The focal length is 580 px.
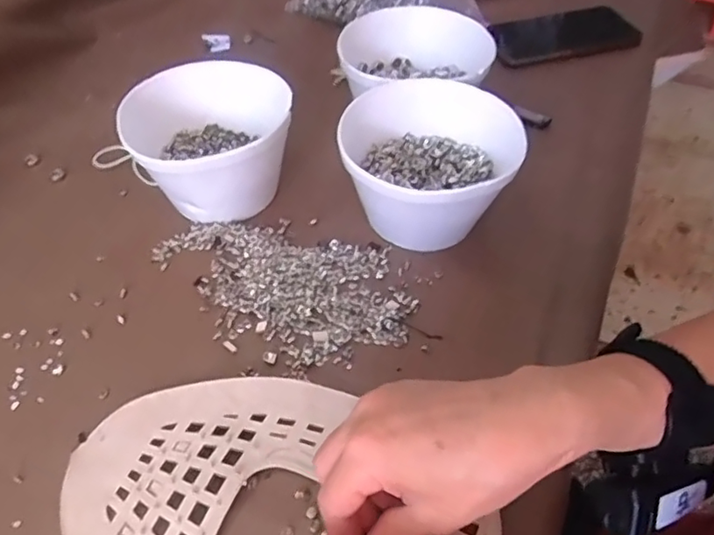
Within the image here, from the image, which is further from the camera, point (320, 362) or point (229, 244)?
point (229, 244)

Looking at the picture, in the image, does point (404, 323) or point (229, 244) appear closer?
point (404, 323)

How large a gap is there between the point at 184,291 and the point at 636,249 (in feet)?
3.874

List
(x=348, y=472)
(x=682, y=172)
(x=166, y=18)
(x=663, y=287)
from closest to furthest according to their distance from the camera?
(x=348, y=472), (x=166, y=18), (x=663, y=287), (x=682, y=172)

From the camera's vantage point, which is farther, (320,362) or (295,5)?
(295,5)

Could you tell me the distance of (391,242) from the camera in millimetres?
454

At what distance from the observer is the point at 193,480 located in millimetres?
329

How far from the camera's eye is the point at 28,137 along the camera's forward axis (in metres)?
0.541

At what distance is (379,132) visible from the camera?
1.571 feet

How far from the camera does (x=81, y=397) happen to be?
0.371 meters

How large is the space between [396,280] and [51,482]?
25.1 centimetres

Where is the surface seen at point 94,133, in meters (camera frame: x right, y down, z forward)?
(-0.246, -0.126, 0.553)

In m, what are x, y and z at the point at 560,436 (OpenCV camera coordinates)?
(0.091, 0.075, 0.258)

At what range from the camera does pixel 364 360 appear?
38.6 cm

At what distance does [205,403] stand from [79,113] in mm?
362

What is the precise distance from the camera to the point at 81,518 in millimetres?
320

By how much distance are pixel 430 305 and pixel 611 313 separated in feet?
3.164

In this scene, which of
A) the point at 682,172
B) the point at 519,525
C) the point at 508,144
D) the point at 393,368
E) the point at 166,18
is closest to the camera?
the point at 519,525

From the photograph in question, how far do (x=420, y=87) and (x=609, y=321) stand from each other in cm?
95.0

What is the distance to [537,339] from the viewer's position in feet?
1.345

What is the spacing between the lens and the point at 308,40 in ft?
2.170

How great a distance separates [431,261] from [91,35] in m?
0.492

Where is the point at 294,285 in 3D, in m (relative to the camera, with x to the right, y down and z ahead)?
(-0.044, 0.013, 0.423)
